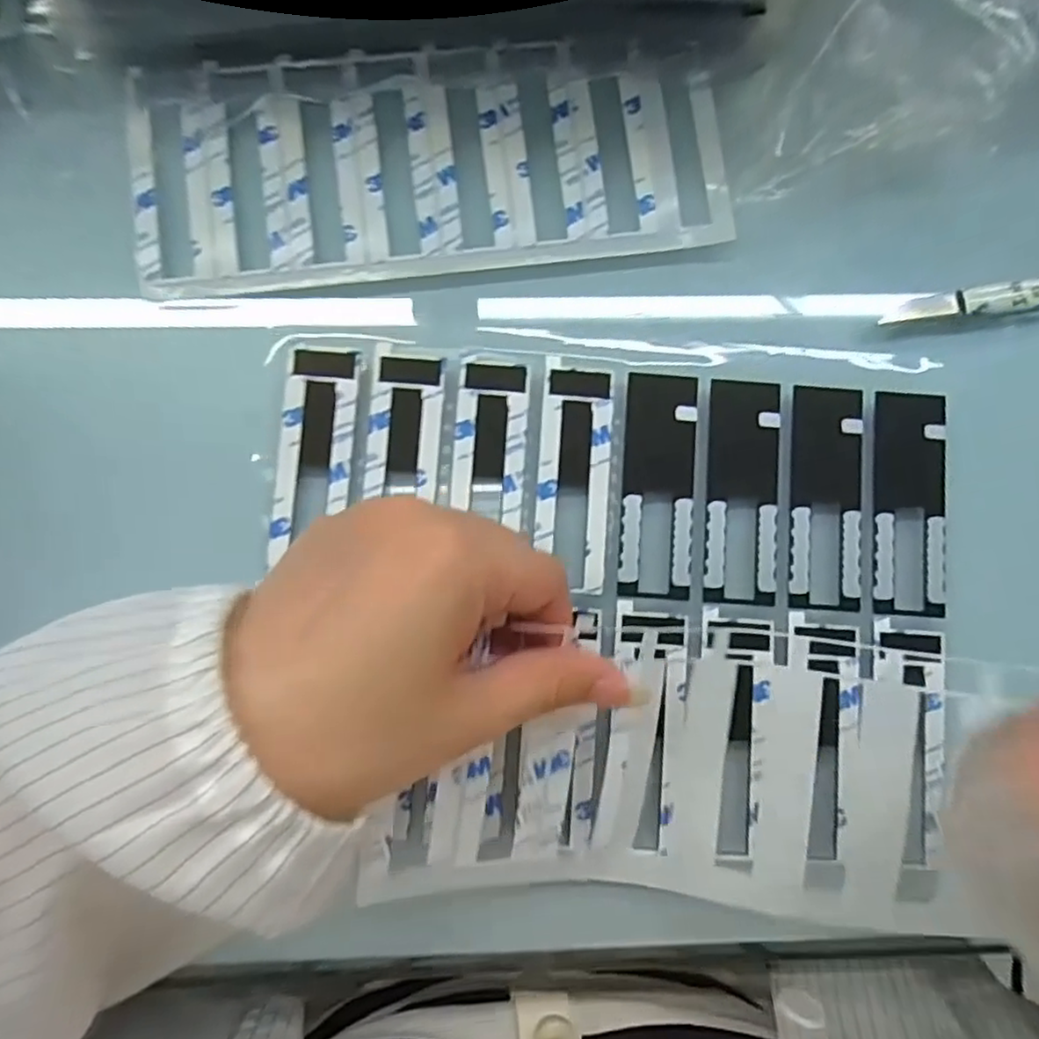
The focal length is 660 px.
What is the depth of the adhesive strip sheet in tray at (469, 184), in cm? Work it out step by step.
Edge pixels: (132, 192), (719, 135)
Real span ≈ 23.3 cm
Span in the image = √((719 − 132)² + (192 − 135)²) = 590 px
Depth = focal length × real span ÷ span in the image = 660 × 23.3 ÷ 590 = 26.1 cm
